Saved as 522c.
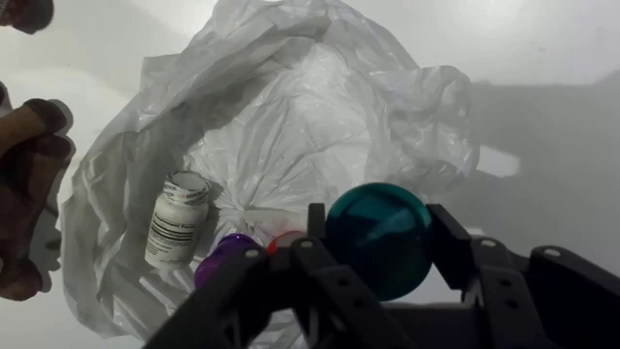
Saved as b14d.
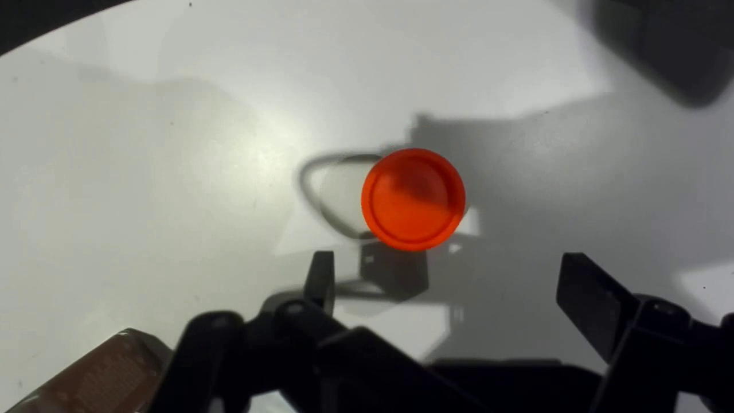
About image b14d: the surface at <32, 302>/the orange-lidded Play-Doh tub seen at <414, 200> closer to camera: the orange-lidded Play-Doh tub seen at <414, 200>
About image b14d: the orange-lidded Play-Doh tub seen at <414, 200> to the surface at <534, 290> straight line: 115 mm
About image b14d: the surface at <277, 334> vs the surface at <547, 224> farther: the surface at <547, 224>
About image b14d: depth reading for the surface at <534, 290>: 267 mm
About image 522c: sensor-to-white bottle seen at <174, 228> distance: 307 mm
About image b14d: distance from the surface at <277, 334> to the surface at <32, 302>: 249 mm
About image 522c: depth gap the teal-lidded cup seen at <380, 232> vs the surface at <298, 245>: 35 mm
